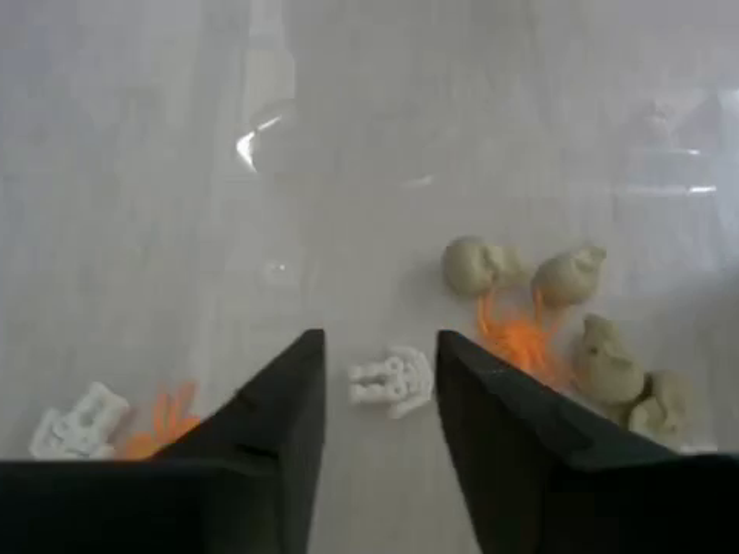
left or right the orange spider seen at [518, 337]:
Right.
end effector to the orange spider seen at [518, 337] axial:
0.033 m.
